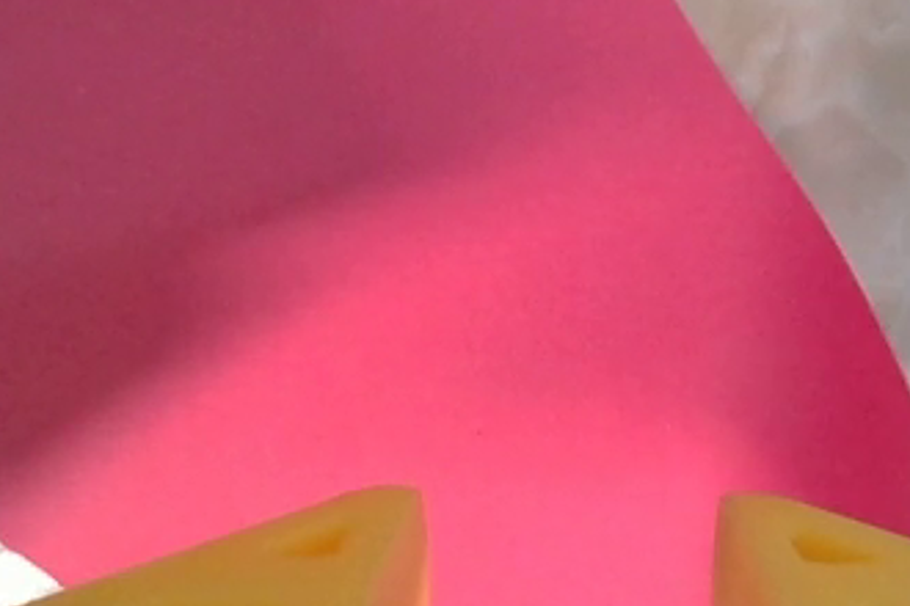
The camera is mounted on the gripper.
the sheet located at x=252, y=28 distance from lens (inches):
4
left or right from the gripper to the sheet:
left
